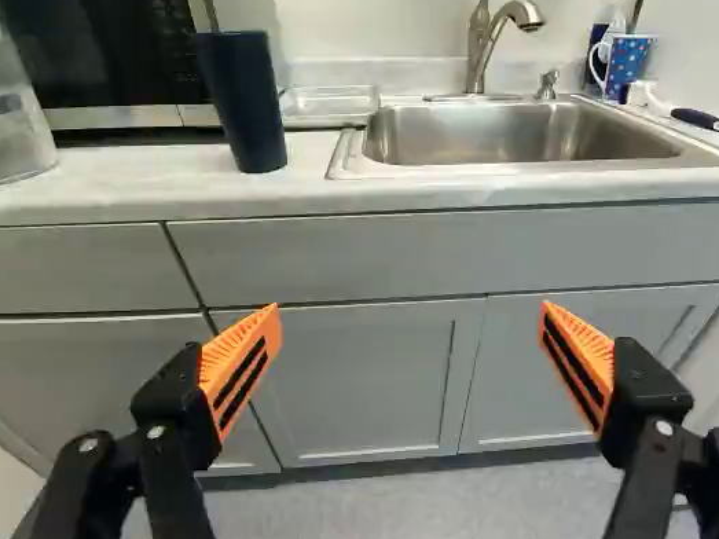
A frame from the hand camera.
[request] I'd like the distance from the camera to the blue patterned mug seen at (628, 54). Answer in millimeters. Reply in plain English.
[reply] The blue patterned mug seen at (628, 54) is at a depth of 764 millimeters.
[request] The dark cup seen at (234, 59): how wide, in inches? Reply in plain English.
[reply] A grasp on the dark cup seen at (234, 59) requires a jaw opening of about 2.9 inches.
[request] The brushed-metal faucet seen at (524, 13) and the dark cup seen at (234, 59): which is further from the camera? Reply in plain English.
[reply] Comparing the dark cup seen at (234, 59) and the brushed-metal faucet seen at (524, 13), the more distant object is the brushed-metal faucet.
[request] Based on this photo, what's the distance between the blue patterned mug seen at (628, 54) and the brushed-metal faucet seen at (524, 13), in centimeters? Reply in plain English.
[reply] Measured in 3D, the distance from the blue patterned mug seen at (628, 54) to the brushed-metal faucet seen at (524, 13) is 34.5 centimeters.
